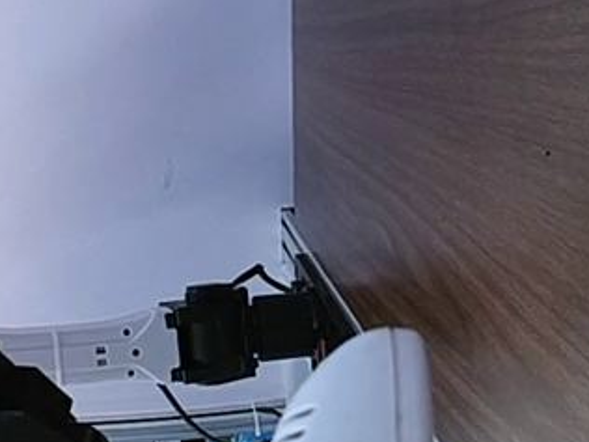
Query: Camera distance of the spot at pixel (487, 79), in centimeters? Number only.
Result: 26.1
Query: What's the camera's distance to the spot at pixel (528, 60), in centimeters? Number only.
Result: 22.7
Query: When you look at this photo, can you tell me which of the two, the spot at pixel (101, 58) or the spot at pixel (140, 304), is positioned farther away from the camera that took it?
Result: spot at pixel (140, 304)
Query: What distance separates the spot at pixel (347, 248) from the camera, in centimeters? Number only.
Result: 51.3
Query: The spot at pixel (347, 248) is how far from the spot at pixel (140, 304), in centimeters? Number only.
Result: 37.0
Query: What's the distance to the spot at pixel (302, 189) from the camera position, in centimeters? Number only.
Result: 66.9
